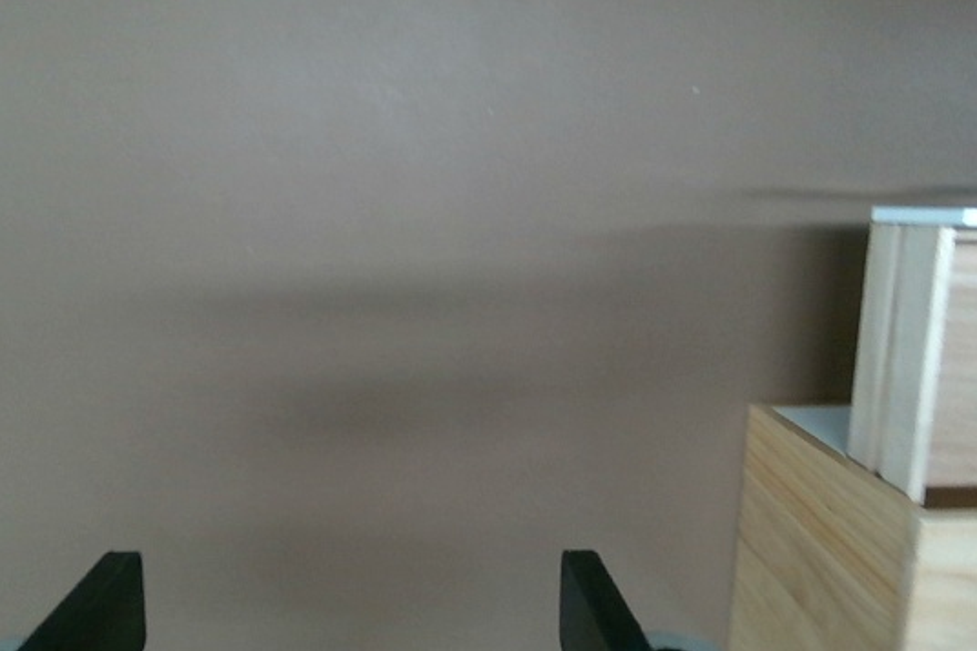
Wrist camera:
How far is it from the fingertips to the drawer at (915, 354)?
Distance is 17.6 in.

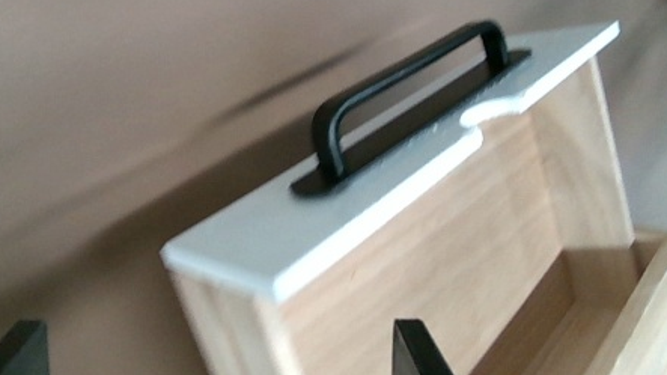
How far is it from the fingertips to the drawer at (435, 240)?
Distance is 9.7 in.

